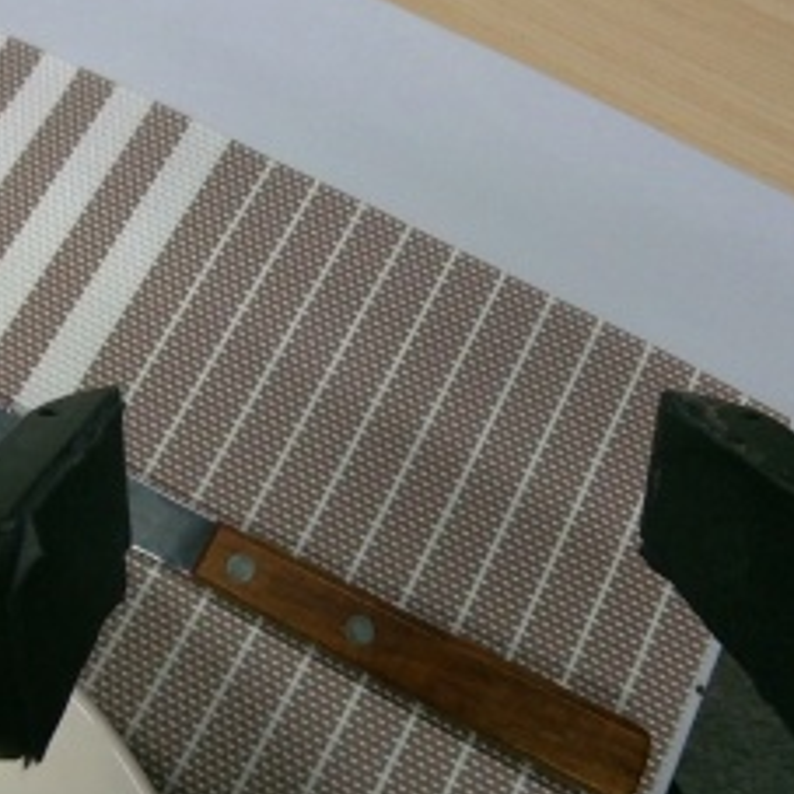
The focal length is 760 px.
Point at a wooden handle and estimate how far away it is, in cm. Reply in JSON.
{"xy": [575, 739], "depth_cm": 14.8}
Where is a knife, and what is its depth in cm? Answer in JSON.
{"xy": [515, 708], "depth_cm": 15.0}
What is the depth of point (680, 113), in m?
0.225
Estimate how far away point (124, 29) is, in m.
0.203
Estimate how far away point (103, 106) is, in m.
0.196
